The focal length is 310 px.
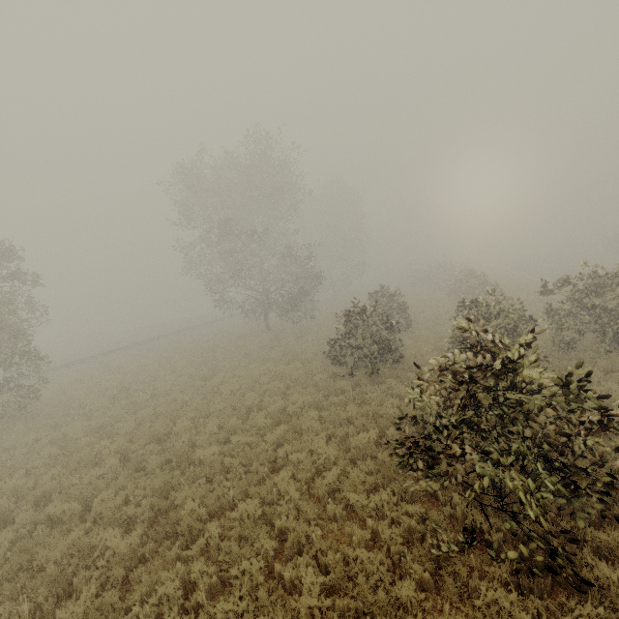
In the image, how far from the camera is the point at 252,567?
537 cm

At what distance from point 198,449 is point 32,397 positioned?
1364cm

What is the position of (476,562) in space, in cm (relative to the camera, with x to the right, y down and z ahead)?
(282, 428, 524)

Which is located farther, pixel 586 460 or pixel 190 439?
pixel 190 439

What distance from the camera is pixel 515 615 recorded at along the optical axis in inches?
168

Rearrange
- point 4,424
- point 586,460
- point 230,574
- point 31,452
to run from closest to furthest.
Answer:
point 230,574 → point 586,460 → point 31,452 → point 4,424

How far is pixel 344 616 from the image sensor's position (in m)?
4.82

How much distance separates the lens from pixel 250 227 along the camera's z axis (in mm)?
28703

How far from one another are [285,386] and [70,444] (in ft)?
28.6

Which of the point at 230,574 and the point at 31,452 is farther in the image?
the point at 31,452

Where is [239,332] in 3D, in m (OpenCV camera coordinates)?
(-7.45, 2.41, 32.88)

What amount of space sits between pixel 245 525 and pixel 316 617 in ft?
8.97

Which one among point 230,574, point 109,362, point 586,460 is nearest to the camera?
point 230,574

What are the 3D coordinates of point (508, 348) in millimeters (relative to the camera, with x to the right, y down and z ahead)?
(3321, 655, 5172)

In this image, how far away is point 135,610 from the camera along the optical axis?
17.6 feet

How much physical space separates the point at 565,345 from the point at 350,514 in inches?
447

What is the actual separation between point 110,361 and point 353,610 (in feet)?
107

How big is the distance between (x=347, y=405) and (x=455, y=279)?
2483 centimetres

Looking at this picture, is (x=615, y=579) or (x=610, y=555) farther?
(x=610, y=555)

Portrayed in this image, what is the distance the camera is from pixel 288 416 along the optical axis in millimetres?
11656

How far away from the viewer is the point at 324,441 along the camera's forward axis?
913 centimetres

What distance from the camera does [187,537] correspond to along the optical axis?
6773 millimetres
